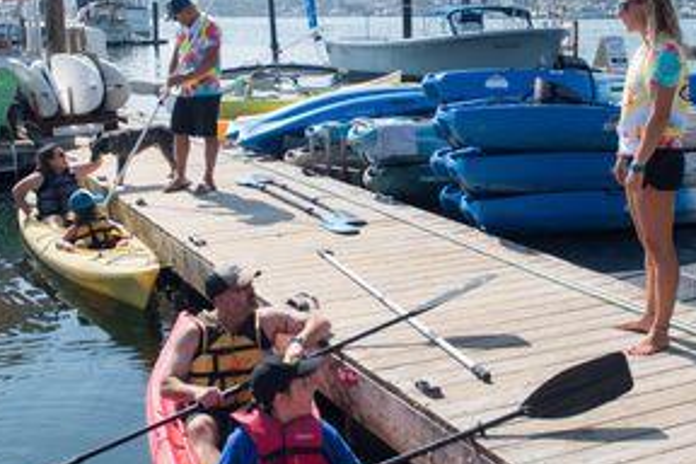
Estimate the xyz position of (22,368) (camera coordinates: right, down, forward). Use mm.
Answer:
(-2592, 1081, 7997)

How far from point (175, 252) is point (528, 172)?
319 cm

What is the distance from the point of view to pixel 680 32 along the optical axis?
496 centimetres

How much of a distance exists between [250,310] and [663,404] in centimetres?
216

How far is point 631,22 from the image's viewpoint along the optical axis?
5.05 m

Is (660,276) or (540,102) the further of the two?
(540,102)

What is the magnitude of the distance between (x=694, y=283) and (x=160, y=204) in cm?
546

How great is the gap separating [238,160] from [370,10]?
14.6 metres

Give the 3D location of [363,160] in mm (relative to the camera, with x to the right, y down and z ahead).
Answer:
(186, -844, 11577)

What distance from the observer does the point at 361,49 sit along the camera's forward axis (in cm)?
2362

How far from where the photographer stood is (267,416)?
425 centimetres

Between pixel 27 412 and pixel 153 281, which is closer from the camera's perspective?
pixel 27 412

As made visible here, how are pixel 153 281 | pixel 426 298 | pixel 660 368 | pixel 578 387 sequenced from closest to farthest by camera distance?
pixel 578 387
pixel 660 368
pixel 426 298
pixel 153 281

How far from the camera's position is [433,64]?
2137 cm

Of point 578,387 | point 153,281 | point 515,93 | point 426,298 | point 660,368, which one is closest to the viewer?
point 578,387

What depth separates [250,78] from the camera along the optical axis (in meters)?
18.9

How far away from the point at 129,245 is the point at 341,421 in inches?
130

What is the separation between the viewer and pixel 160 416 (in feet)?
17.4

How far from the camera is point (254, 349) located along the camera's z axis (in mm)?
5545

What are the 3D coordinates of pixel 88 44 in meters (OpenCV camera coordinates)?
(-6.46, -4.66, 24.35)

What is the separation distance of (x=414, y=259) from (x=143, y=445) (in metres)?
2.58

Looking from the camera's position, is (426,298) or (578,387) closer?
(578,387)

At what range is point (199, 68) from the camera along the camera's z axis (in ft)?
32.5
